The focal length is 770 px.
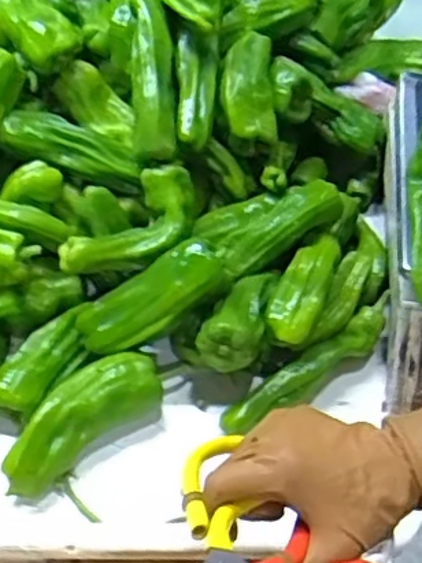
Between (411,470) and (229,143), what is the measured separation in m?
0.355

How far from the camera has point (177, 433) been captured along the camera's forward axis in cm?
61.7

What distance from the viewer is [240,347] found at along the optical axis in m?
0.578

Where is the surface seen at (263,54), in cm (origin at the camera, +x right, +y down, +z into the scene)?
(4.6, -19.3, 67.4)

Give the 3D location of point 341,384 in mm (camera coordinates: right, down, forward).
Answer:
(110, 87, 640)

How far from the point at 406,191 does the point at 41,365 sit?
31.7 centimetres

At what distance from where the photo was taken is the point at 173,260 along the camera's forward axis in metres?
0.588

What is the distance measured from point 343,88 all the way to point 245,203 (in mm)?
186

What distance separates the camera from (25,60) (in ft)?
2.203

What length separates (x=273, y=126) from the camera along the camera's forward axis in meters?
0.661

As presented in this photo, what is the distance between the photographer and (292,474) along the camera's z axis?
1.306ft

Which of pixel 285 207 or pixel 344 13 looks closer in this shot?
pixel 285 207

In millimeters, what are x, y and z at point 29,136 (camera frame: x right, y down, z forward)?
(-146, -116, 646)

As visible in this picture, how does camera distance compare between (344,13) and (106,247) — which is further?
(344,13)

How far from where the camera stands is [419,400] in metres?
0.610

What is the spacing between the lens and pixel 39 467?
0.566 m

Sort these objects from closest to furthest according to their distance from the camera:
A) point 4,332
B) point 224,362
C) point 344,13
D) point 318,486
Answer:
point 318,486, point 224,362, point 4,332, point 344,13

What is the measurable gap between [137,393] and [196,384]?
0.194ft

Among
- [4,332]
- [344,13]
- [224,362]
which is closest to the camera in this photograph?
[224,362]

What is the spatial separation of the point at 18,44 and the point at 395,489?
46.9 cm

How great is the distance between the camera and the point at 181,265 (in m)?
0.587

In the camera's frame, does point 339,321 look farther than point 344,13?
No

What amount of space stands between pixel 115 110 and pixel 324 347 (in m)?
0.273
